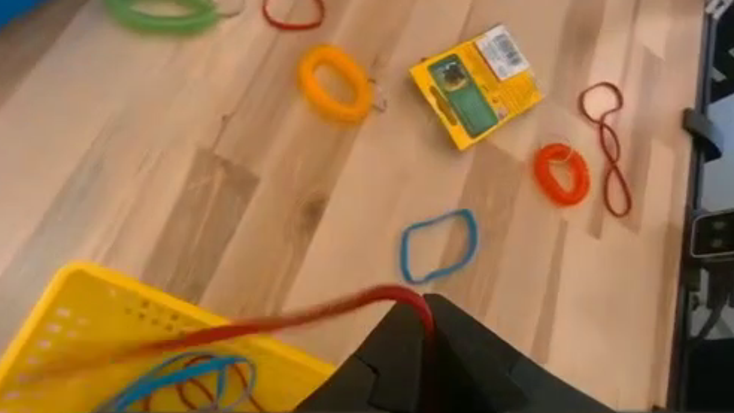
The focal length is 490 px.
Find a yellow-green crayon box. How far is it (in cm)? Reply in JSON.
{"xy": [475, 79], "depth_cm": 36.8}
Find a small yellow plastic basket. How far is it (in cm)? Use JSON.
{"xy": [100, 310], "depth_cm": 21.6}
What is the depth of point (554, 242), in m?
0.379
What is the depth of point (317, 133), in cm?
31.5
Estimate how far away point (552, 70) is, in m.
0.425
